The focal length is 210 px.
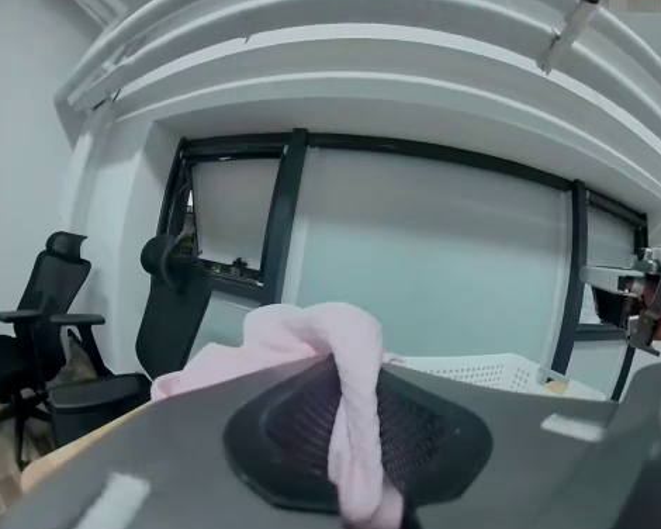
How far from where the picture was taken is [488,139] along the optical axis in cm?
81.4

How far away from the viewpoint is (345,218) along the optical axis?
1145 millimetres

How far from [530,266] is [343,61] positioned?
1493mm

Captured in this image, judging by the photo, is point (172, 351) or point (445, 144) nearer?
point (172, 351)

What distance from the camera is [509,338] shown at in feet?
3.096

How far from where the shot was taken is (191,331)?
0.629m

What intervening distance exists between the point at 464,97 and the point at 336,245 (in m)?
0.975

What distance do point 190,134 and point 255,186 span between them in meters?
0.657

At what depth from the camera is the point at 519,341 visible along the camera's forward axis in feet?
3.045

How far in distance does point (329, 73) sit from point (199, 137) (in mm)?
1045

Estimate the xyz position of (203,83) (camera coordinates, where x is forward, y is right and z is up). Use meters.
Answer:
(0.937, -0.797, 1.074)

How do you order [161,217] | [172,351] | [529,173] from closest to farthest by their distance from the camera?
1. [172,351]
2. [529,173]
3. [161,217]

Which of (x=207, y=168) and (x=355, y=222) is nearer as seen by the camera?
(x=355, y=222)

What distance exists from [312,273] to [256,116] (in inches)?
36.99

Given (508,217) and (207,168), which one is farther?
(207,168)

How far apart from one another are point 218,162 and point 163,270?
0.987 meters

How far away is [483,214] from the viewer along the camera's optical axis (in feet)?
3.257

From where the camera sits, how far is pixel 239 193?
1.352 m

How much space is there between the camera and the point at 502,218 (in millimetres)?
966

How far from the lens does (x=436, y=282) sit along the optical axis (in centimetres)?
104.4

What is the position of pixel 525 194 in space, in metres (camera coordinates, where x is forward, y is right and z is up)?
(0.930, 1.157, 0.408)

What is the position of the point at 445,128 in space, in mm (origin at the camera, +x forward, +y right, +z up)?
(844, 560, 674)

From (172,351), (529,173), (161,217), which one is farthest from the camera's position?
(161,217)
